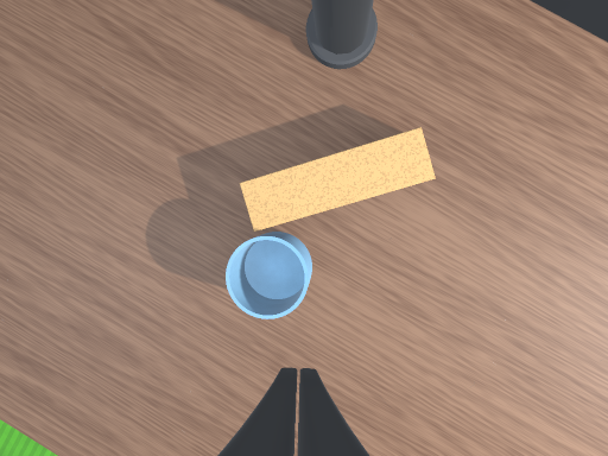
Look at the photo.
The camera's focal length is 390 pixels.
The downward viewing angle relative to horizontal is 84°.
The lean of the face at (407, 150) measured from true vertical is 90°.
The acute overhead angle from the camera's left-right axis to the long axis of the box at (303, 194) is 16°.
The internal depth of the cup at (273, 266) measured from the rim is 74 mm.
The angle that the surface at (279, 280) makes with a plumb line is 90°.
